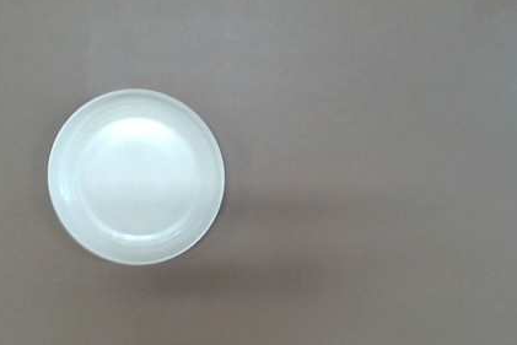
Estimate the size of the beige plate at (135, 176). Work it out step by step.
Physical span ≈ 19.9 cm
Edge pixels: (73, 114), (199, 240)
Span in the image = √((199 − 73)² + (240 − 114)²) = 178 px
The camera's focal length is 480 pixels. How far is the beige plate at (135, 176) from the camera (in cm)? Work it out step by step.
Distance from the camera = focal length × physical span ÷ span in the image = 480 × 19.9 ÷ 178 = 53.7 cm
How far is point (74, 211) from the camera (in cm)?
55.5
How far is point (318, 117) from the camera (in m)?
0.541
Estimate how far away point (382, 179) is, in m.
0.553
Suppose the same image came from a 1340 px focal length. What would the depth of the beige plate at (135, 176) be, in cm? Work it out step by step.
Distance from the camera = focal length × physical span ÷ span in the image = 1340 × 19.9 ÷ 178 = 149.8 cm
